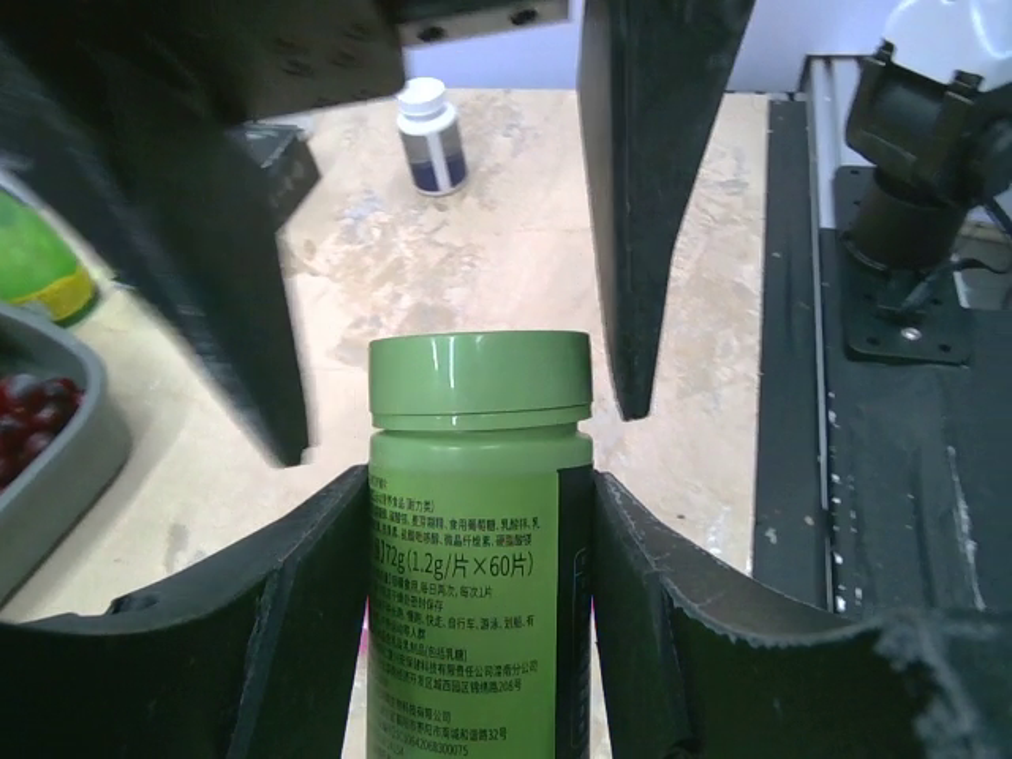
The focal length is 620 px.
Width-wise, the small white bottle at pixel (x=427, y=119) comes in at 2 inches.
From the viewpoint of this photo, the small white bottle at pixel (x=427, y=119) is 20 inches away.
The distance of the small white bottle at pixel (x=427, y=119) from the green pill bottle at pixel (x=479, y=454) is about 18 inches.
